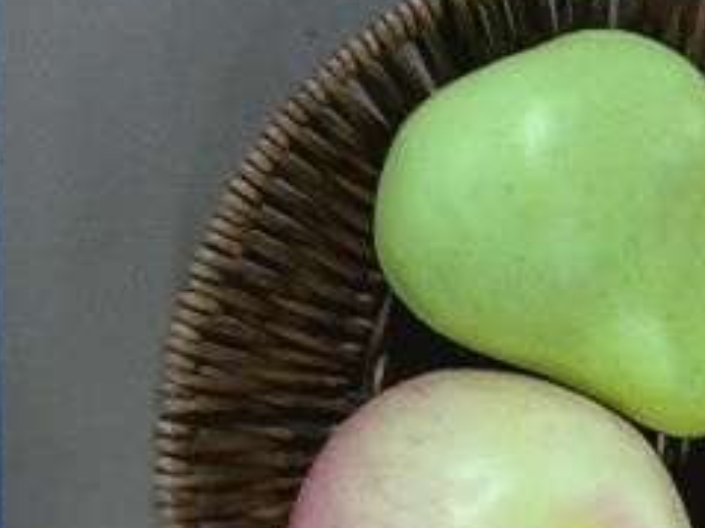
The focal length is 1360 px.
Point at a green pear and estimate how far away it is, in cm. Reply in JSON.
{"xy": [556, 190], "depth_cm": 26.1}
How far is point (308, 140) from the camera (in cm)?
29.6
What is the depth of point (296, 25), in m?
0.34
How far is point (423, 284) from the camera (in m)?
0.28
